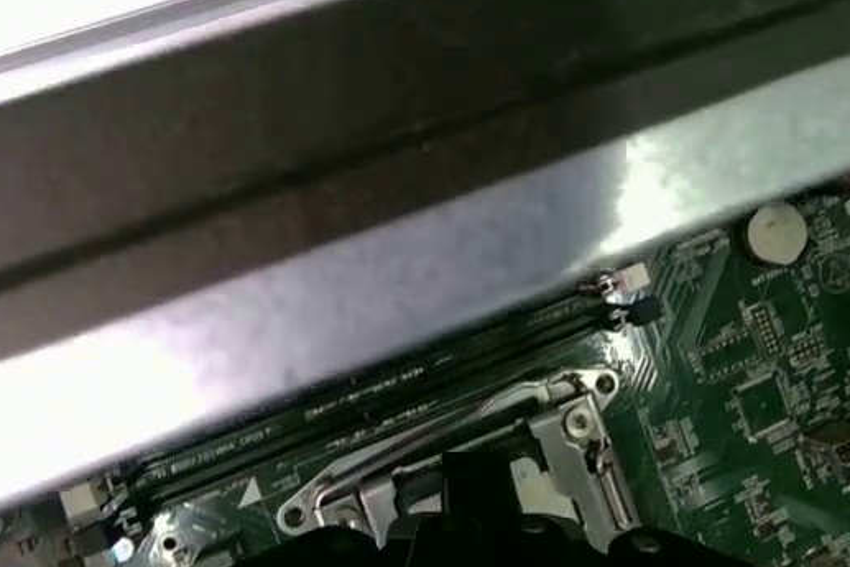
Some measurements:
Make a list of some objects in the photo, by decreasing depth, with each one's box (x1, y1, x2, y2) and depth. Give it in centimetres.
1. black memory slot: [133, 294, 600, 473]; 18.6 cm
2. black memory slot: [132, 301, 605, 513]; 18.5 cm

